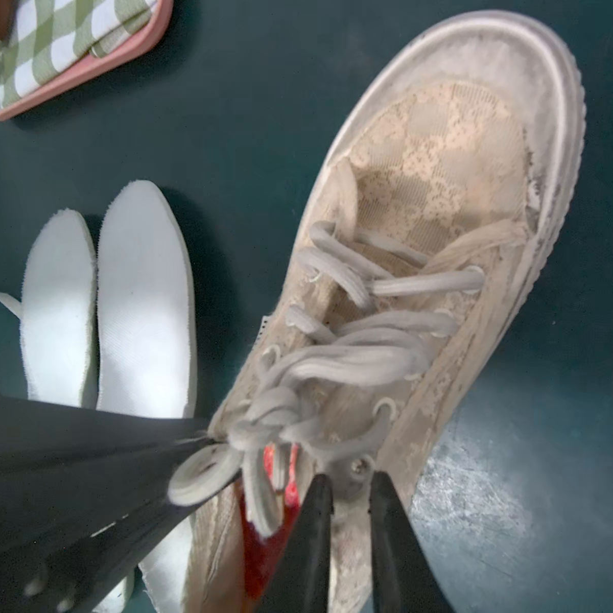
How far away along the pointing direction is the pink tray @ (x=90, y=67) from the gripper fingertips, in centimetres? 21.6cm
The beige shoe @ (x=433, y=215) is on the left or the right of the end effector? right
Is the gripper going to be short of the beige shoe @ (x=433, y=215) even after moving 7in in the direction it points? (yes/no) no
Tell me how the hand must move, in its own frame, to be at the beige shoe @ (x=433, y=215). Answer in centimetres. right 3.6cm / up 5.6cm / forward 7.1cm
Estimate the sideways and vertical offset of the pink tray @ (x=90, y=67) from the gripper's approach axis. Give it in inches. left 6.9in / up 4.6in
